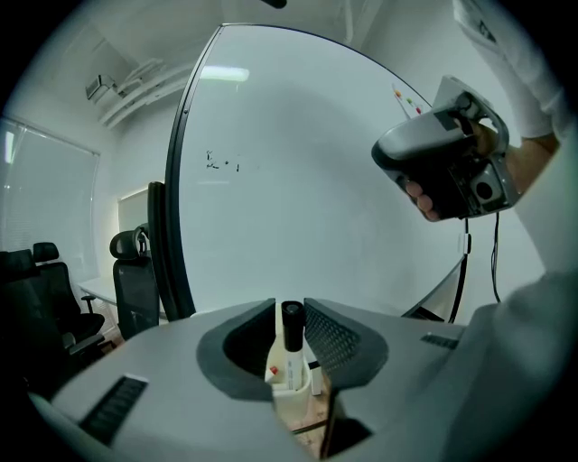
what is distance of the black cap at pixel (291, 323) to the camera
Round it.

Approx. 9 cm

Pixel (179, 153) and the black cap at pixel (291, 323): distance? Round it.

Approx. 23 cm

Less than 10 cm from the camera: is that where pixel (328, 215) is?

No

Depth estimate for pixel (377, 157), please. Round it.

Approx. 9 cm

